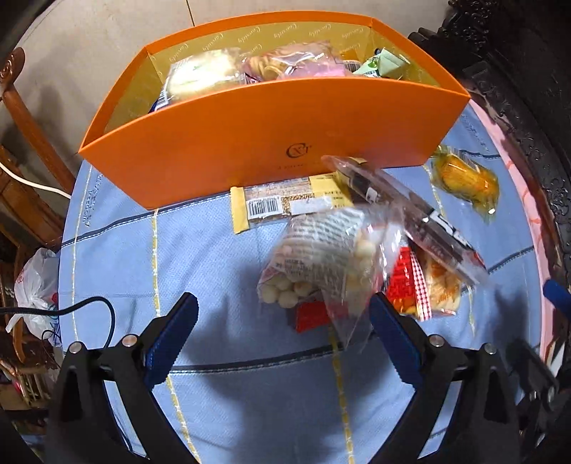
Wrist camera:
camera range to point (463, 205):
190 millimetres
point (353, 167) depth estimate:
156 millimetres
lens-to-point (261, 106) distance:
117 millimetres
farther from camera (point (120, 194) vs point (292, 126)):
Point (120, 194)
